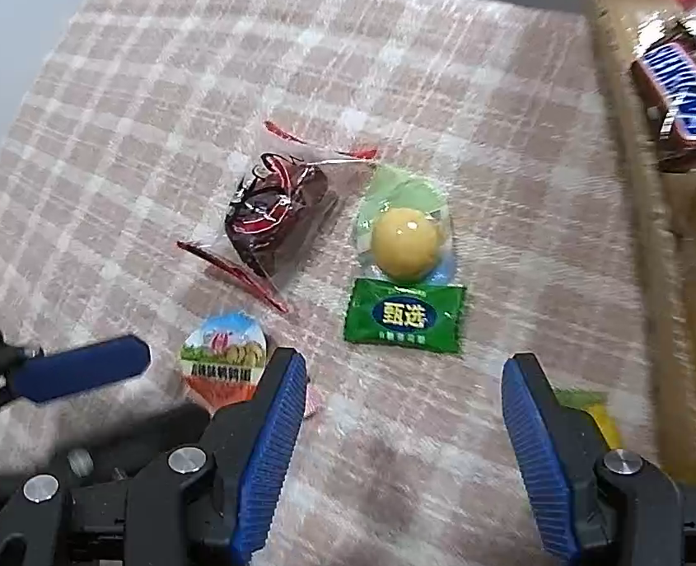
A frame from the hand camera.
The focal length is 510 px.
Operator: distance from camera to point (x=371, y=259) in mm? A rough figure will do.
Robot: 202 millimeters
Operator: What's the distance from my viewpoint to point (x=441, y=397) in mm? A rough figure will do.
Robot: 180 millimeters
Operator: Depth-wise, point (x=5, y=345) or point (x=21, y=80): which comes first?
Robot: point (x=5, y=345)
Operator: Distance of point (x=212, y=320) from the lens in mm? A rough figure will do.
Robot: 203 millimeters
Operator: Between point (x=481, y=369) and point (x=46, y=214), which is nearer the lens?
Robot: point (x=481, y=369)
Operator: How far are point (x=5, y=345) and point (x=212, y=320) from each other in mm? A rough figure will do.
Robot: 90 millimeters
